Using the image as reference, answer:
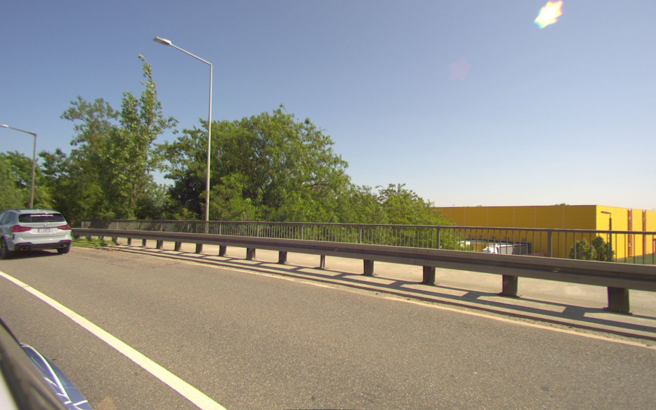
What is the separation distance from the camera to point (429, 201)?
3515 cm

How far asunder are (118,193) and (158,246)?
377 inches

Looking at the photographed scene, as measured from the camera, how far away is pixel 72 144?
26.0m

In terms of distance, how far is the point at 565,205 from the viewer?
79896 mm

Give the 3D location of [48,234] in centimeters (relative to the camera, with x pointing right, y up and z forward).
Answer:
(-866, -95, 1076)

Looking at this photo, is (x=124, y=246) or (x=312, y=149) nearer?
(x=124, y=246)

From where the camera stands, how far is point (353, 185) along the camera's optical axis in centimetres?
2472

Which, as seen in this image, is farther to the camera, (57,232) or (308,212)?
(308,212)

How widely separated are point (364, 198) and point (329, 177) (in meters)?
2.95

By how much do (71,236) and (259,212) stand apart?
8.37m

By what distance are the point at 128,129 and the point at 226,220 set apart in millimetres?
10489

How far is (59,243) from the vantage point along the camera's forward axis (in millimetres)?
10903

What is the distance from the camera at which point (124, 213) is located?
70.8 feet

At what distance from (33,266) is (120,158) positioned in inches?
480

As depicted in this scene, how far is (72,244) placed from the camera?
37.1ft

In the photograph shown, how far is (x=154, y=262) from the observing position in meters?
10.1

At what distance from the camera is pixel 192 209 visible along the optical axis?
22441 millimetres

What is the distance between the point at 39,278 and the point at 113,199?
1554 cm

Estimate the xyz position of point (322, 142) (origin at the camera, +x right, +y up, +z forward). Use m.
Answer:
(-0.03, 3.93, 22.45)

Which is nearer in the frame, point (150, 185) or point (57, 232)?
point (57, 232)

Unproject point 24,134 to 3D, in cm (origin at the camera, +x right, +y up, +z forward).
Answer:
(-2586, 586, 2953)

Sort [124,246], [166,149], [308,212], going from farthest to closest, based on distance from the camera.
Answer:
[166,149]
[308,212]
[124,246]

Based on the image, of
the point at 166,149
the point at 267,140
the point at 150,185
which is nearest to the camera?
the point at 267,140
